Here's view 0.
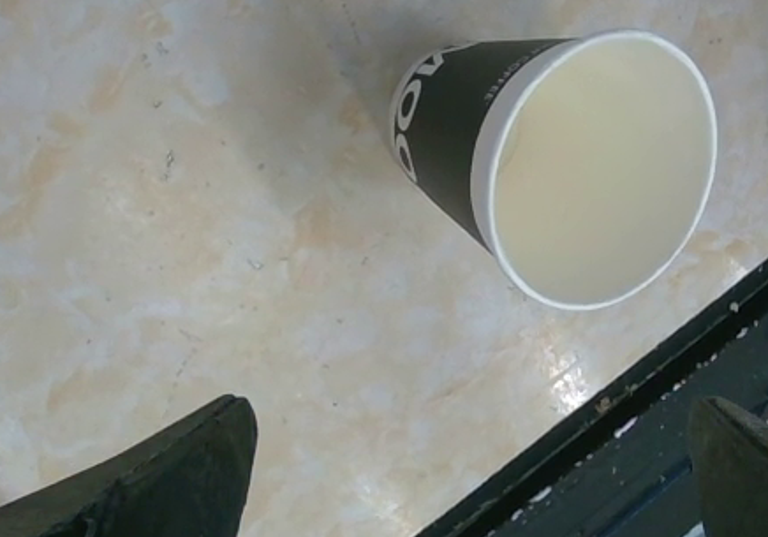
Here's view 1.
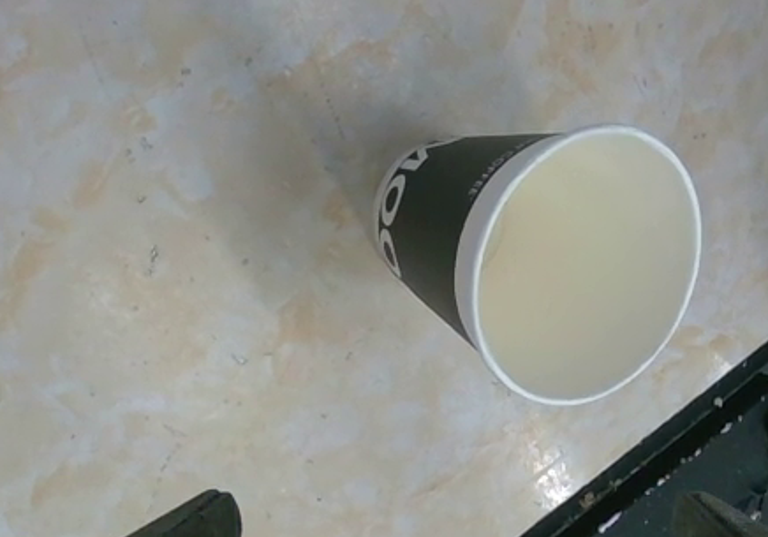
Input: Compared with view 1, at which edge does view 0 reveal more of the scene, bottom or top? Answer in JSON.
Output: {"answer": "bottom"}
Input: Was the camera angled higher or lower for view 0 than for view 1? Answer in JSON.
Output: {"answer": "lower"}
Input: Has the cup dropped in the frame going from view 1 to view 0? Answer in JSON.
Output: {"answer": "no"}
